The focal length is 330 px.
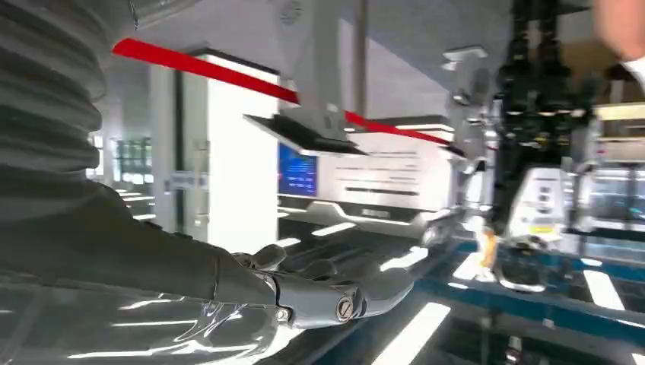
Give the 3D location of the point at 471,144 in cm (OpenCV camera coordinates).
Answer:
(76.3, -20.8, 168.0)

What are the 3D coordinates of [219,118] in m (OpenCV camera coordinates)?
(-0.984, -0.632, 3.127)

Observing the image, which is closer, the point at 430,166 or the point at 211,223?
the point at 211,223

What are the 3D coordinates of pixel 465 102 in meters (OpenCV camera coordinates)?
(0.743, -0.429, 1.704)

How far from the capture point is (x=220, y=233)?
323.2 centimetres

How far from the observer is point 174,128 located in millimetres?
3441

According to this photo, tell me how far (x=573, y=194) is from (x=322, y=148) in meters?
1.408

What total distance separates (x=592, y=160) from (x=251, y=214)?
292.1cm

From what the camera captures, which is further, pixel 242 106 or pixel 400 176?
pixel 400 176

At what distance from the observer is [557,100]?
5.344 ft

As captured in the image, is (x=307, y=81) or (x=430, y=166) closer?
(x=307, y=81)

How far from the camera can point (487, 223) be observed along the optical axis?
5.544ft

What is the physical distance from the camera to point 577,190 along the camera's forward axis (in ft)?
5.464

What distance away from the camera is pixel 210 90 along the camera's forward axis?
9.912ft

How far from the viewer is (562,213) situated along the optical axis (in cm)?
156.1

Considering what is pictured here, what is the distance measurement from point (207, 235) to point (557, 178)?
9.088 feet

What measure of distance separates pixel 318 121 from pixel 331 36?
1.158 ft

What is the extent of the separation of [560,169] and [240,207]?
2763 mm

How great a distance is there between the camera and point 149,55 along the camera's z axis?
84.7 cm

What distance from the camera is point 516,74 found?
64.54 inches

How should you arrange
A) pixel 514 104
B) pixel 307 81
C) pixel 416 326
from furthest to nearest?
pixel 416 326 > pixel 514 104 > pixel 307 81

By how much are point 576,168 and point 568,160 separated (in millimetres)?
80

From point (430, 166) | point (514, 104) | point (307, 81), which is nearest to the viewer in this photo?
point (307, 81)
